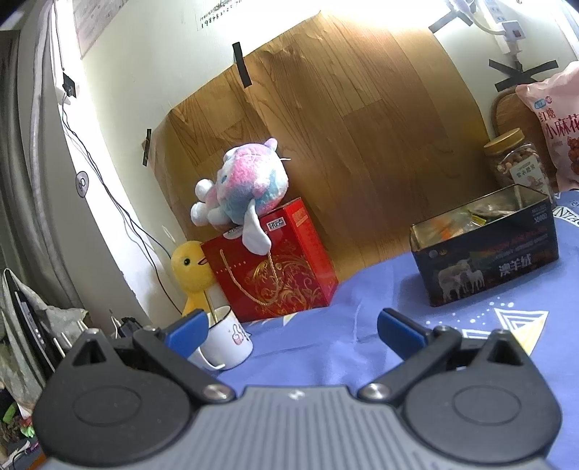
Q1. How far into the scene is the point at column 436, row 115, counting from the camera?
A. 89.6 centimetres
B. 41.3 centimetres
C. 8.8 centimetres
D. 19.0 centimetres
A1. B

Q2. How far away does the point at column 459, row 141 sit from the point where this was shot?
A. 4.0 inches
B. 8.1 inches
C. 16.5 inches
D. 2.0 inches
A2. C

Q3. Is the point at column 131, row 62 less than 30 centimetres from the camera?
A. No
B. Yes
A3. A

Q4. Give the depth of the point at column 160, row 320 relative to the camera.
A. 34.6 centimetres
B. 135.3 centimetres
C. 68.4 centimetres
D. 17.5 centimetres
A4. C

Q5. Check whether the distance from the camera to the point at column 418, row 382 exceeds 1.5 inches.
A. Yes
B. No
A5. A

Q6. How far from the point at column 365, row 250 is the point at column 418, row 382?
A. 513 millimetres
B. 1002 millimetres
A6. A

